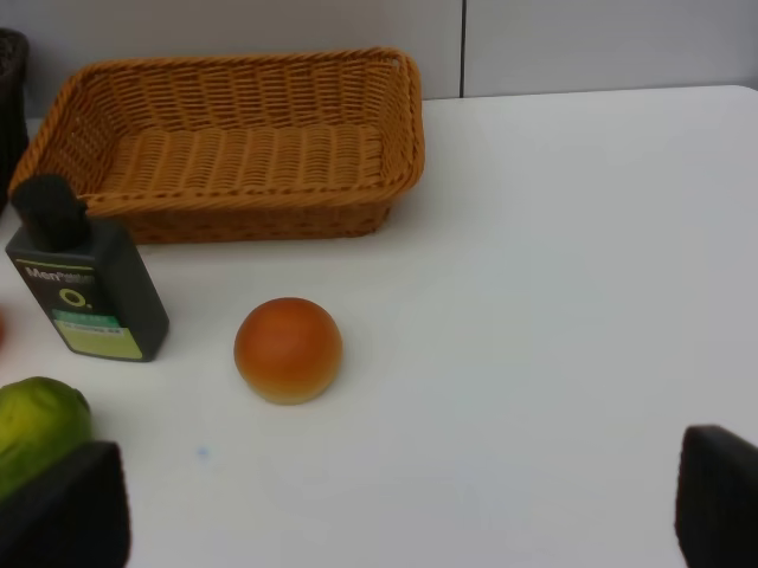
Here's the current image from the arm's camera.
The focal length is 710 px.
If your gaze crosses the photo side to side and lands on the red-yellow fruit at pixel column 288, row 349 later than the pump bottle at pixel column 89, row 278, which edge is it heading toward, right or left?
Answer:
right
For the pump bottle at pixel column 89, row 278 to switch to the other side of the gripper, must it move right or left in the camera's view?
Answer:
right
